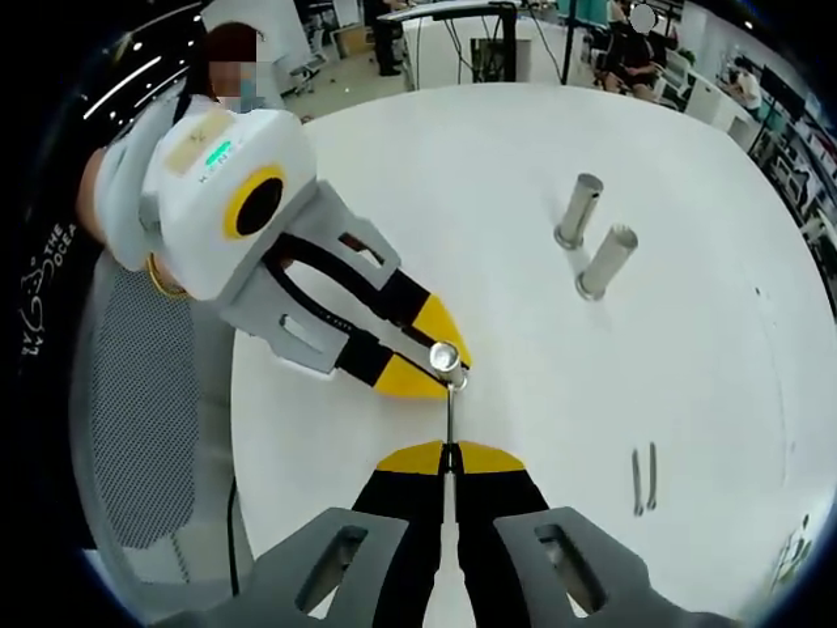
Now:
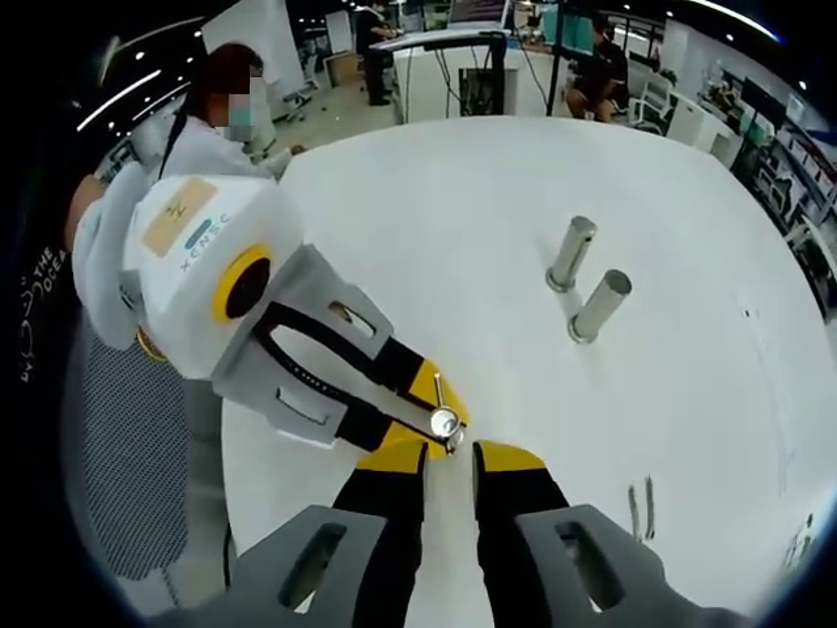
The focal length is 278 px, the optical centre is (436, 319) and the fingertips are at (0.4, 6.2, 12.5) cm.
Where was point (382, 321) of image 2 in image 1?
[390, 253]
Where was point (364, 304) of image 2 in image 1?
[373, 236]
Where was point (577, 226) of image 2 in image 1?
[584, 183]
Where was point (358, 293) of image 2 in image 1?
[368, 226]
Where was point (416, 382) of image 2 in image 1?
[420, 316]
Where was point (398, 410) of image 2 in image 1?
[399, 343]
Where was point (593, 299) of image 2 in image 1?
[599, 254]
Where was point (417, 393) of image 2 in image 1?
[420, 327]
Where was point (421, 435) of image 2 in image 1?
[421, 371]
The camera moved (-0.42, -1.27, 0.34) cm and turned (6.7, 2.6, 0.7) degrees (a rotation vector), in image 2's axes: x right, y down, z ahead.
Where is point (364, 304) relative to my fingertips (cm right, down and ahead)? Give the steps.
In image 1: (373, 236)
Lens distortion: too large to triangulate
Depth ≈ 13.2 cm
Right of the camera = (x - centre x) * depth / focal length = (364 - 436) * 13.2 / 278 = -3.4 cm
Down from the camera = (y - centre y) * depth / focal length = (304 - 319) * 13.2 / 278 = -0.7 cm
Offset = (right, down, depth) - fingertips = (-3.4, -0.7, 13.2) - (0.4, 6.2, 12.5) = (-3.8, -6.9, 0.7) cm
Between the fingers? no
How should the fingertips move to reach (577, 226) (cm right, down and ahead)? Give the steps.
In image 1: (584, 183)
Lens distortion: too large to triangulate
Depth ≈ 16.2 cm
Right of the camera ≈ 9.5 cm
Down from the camera ≈ -6.2 cm
Offset = (right, down, depth) - fingertips = (9.5, -6.2, 16.2) - (0.4, 6.2, 12.5) = (9.1, -12.4, 3.7) cm
Between the fingers? no
